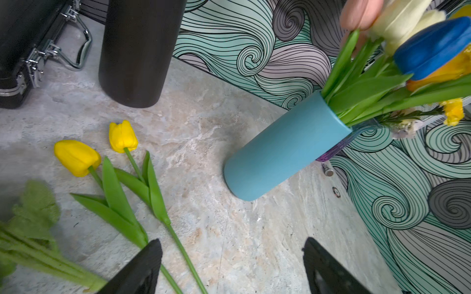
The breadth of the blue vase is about 3.3 in.
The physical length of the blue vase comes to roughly 8.4 in.
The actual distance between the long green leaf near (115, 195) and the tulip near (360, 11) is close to 13.1 in.
